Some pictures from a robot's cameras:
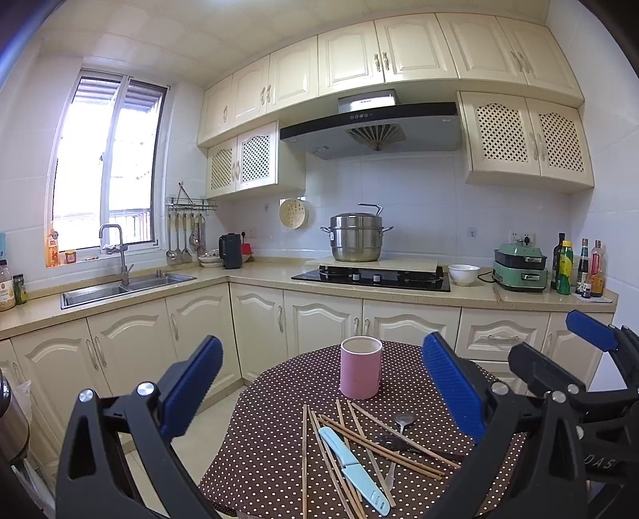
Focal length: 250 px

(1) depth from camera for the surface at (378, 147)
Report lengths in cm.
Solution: Looks like 131.5 cm.
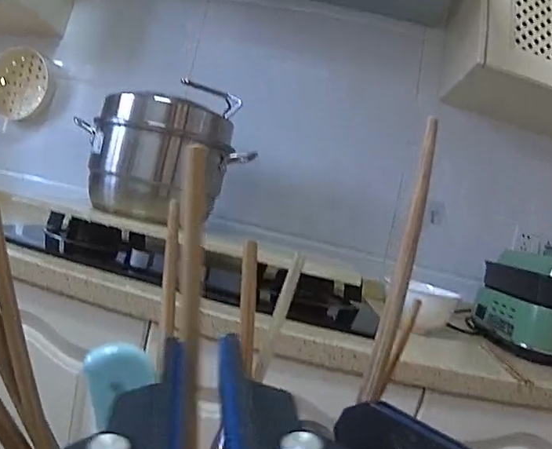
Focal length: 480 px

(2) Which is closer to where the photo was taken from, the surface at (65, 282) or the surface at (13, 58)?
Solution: The surface at (65, 282), by the look of it.
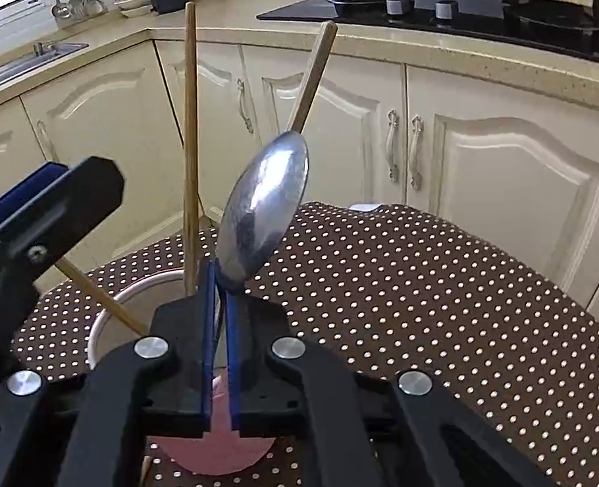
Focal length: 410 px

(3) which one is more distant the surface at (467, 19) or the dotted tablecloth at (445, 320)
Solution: Probably the surface at (467, 19).
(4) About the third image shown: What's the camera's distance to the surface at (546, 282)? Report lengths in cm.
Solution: I'd say 30.2 cm.
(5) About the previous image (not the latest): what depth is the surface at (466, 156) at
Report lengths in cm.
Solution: 117.5 cm, roughly.
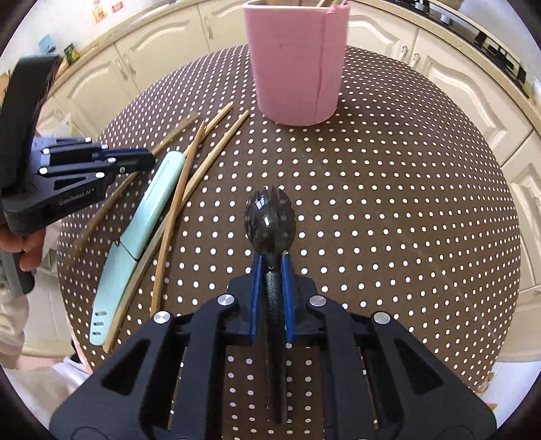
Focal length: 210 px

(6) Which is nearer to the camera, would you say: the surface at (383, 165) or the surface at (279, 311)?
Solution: Closer: the surface at (279, 311)
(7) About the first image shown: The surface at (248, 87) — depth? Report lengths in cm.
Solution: Roughly 135.3 cm.
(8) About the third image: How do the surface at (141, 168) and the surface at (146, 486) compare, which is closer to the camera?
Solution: The surface at (146, 486) is the nearer one.
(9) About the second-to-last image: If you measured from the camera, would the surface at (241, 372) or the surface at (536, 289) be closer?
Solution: The surface at (241, 372) is closer to the camera.
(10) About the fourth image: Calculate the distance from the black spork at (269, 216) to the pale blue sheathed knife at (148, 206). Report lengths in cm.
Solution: Close to 10.4 cm.
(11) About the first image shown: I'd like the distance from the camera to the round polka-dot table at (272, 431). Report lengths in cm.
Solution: 36.5 cm, roughly.
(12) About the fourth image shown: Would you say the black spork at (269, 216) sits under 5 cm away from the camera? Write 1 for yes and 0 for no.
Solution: 0
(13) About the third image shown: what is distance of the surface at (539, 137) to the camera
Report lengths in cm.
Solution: It's roughly 49.6 cm from the lens.
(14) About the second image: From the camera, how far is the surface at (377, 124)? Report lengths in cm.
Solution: Estimated at 118.6 cm.
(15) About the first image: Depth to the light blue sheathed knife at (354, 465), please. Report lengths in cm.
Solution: About 27.5 cm.
